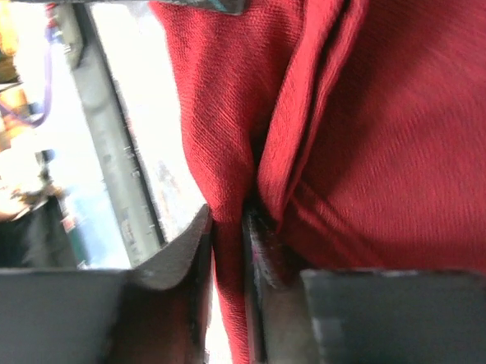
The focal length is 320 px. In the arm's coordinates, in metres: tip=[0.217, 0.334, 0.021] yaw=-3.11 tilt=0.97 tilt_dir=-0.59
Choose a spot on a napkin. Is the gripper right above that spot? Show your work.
Napkin: at (366, 134)
Where the gripper would land: (251, 202)
Gap right in the picture ≈ 0.057 m
Gap up in the picture ≈ 0.047 m
Picture right, in the arm's axes = (cos(yaw), sin(yaw)) = (cos(-3.11), sin(-3.11)) = (-1.000, -0.032)
Picture up, in the arm's axes = (-sin(yaw), cos(yaw)) = (0.032, -1.000)
Move = gap right × picture right + gap up × picture up = 0.057 × (-1.000, -0.032) + 0.047 × (0.032, -1.000) = (-0.055, -0.049) m
Goal = tip + move = (0.217, 0.334) + (-0.055, -0.049) = (0.162, 0.285) m
Length of the move = √((-0.055)² + (-0.049)²) = 0.074 m
Lined up (within 0.02 m)? 0.074 ≥ 0.02, so no
